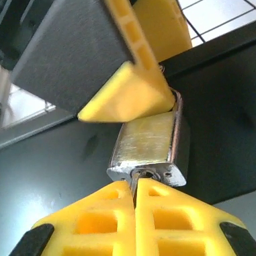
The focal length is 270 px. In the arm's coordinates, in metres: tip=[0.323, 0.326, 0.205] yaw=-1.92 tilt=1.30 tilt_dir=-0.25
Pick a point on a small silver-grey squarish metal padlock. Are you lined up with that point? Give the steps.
Small silver-grey squarish metal padlock: at (150, 138)
Where the gripper would land if lowered vertically: (148, 212)
Error right in the picture ≈ 0.008 m
Error up in the picture ≈ 0.021 m
Picture right, in the arm's axes = (cos(yaw), sin(yaw)) = (cos(-1.92), sin(-1.92)) = (-0.342, -0.940)
Picture up, in the arm's axes = (-sin(yaw), cos(yaw)) = (0.940, -0.342)
Move = error right × picture right + error up × picture up = 0.008 × (-0.342, -0.940) + 0.021 × (0.940, -0.342) = (0.017, -0.015) m
Target = tip + move = (0.323, 0.326) + (0.017, -0.015) = (0.340, 0.311) m
Length of the move = √(0.017² + (-0.015)²) = 0.023 m
Lined up (within 0.02 m)? 0.023 ≥ 0.02, so no
